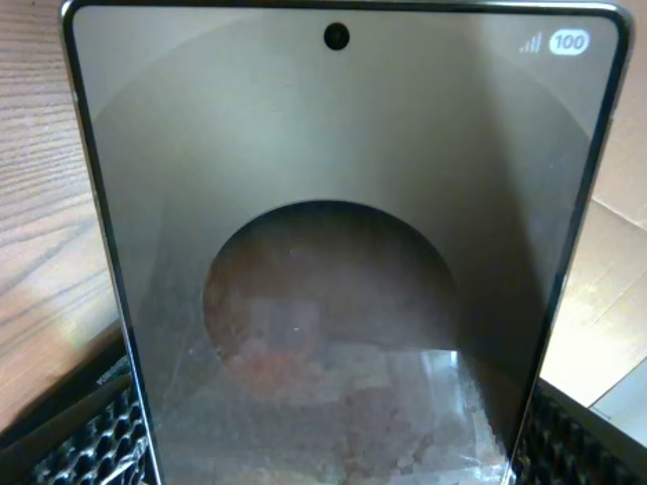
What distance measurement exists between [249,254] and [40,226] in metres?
0.238

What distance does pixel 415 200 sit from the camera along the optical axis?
0.069m

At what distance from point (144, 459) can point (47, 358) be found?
0.327 metres

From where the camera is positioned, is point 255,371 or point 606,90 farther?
point 255,371

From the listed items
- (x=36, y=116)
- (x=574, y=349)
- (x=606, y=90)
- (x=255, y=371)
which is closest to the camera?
(x=606, y=90)

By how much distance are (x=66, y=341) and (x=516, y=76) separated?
40.9 cm

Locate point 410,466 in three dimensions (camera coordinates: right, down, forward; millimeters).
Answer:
(18, 47, 93)

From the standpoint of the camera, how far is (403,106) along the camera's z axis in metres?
0.064

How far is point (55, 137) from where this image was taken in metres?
0.228

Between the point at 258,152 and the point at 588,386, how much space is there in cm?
108.6

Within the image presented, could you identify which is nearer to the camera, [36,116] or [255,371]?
[255,371]

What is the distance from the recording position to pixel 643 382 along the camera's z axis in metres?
3.197

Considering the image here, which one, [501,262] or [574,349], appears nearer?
[501,262]

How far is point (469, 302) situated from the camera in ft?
0.249

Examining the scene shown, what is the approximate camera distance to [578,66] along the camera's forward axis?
6.1 cm

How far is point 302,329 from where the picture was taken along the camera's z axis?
81 mm

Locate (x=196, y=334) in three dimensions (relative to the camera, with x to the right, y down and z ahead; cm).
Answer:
(-2.3, 1.7, 8.1)

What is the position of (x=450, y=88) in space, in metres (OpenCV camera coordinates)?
(0.018, -0.022, 0.063)

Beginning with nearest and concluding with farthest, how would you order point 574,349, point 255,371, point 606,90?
point 606,90, point 255,371, point 574,349

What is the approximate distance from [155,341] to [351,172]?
0.153 ft

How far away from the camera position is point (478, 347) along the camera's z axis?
80mm

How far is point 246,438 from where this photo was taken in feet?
0.299

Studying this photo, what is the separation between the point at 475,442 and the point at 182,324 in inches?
2.42
